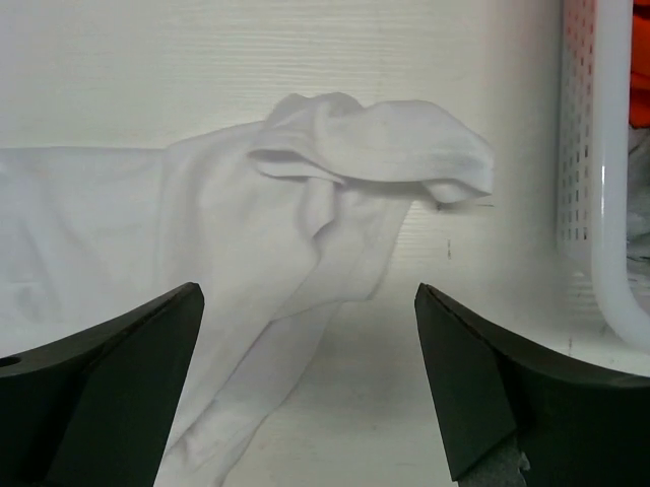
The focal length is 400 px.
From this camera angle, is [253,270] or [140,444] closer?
[140,444]

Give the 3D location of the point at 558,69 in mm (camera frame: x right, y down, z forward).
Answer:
(154, -119, 260)

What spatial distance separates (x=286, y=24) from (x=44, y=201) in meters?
0.207

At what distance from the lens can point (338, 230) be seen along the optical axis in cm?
26.7

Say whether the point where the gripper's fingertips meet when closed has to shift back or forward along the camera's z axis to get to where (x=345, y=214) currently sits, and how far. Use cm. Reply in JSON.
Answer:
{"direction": "forward", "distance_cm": 11.7}

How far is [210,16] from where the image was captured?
0.880 ft

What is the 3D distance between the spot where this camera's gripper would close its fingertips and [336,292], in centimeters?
12.0

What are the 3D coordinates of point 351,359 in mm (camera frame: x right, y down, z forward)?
(18, 74, 268)

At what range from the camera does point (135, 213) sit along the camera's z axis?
0.272m

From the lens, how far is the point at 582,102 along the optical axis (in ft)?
0.720

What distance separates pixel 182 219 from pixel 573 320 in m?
0.271

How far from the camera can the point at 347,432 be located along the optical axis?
268mm

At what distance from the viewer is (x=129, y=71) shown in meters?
0.271

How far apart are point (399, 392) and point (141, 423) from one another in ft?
0.650

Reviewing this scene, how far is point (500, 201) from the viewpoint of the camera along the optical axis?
26.3 centimetres

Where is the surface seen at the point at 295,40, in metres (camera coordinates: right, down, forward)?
(-0.020, -0.141, 0.266)

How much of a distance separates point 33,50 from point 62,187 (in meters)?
0.097

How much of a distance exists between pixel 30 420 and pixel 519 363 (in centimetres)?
8.7

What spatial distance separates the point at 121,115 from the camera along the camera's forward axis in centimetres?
27.1

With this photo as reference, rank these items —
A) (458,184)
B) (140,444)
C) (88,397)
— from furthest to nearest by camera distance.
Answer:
1. (458,184)
2. (140,444)
3. (88,397)

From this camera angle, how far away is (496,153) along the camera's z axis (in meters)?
0.262

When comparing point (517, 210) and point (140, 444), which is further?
point (517, 210)

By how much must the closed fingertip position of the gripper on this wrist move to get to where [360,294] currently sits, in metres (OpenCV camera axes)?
(0.030, 0.014, 0.118)

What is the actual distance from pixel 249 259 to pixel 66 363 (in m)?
0.196

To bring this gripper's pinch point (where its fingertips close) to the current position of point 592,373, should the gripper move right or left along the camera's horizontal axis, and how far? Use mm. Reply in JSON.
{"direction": "right", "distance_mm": 54}

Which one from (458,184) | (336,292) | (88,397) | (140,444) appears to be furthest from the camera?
(336,292)

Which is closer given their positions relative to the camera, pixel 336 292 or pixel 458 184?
pixel 458 184
